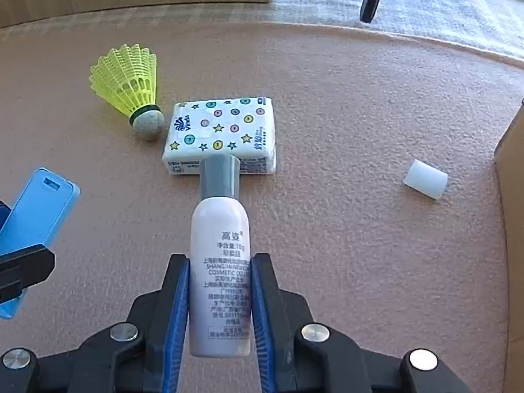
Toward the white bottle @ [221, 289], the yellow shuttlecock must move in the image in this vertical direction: down.
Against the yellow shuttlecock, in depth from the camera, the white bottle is closer.
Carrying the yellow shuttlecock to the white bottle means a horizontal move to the right in the frame.
